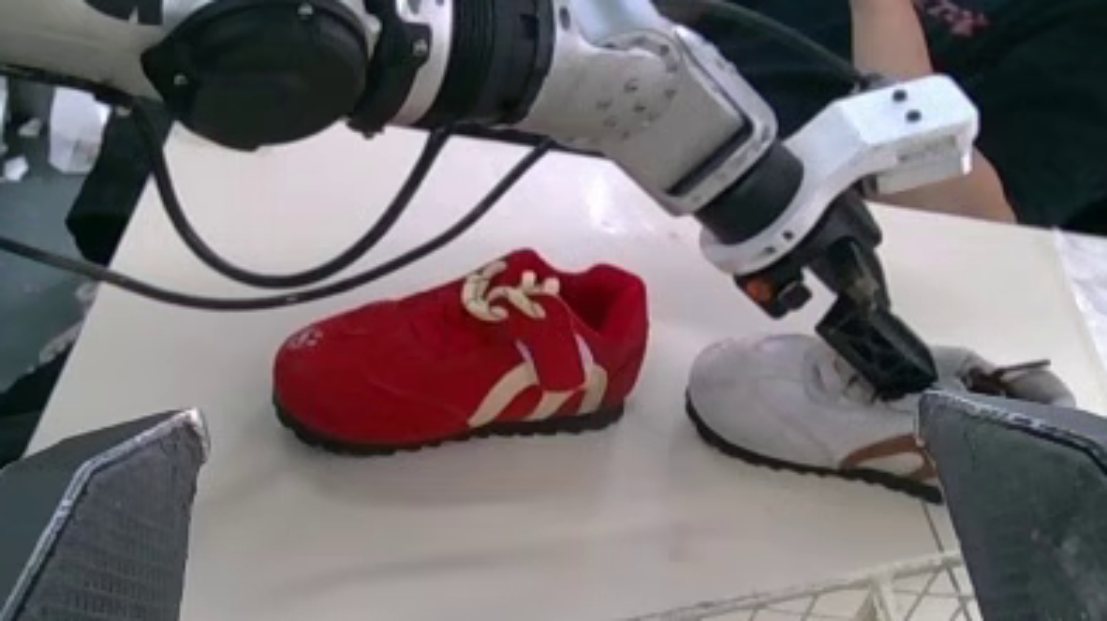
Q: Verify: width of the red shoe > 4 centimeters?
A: Yep.
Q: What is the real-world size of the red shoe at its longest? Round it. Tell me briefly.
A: Probably 16 centimeters.
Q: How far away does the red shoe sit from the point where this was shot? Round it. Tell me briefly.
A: It's 45 centimeters away.
